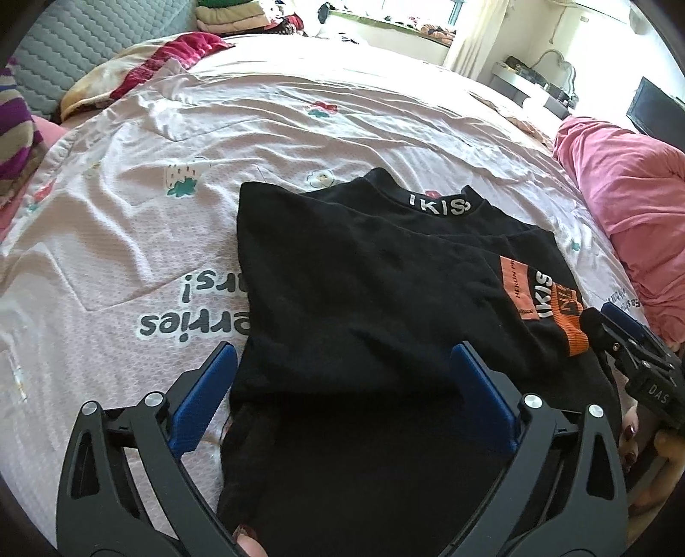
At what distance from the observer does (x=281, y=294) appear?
156 millimetres

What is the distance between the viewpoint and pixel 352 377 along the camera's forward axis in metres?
0.136

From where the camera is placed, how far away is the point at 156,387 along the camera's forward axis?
0.397ft

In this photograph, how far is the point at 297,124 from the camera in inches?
13.01

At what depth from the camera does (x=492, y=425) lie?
0.218ft

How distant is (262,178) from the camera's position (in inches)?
9.99

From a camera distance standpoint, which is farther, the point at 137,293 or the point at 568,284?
the point at 568,284

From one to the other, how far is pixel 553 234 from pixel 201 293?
0.429 m

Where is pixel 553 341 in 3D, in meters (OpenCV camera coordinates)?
(0.198, 0.064, 0.182)

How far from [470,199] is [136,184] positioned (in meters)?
0.400

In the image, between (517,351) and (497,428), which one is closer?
(497,428)

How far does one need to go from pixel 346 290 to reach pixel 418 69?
1.260m

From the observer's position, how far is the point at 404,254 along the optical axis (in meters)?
0.203

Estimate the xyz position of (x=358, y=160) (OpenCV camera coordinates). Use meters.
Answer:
(0.020, -0.141, 0.307)

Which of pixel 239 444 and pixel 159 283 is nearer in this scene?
pixel 239 444

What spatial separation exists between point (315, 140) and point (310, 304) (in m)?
0.240

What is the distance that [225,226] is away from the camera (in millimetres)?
205

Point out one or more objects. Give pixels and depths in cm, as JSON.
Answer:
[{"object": "pale pink strawberry-print quilt", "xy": [214, 150], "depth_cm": 26.5}]
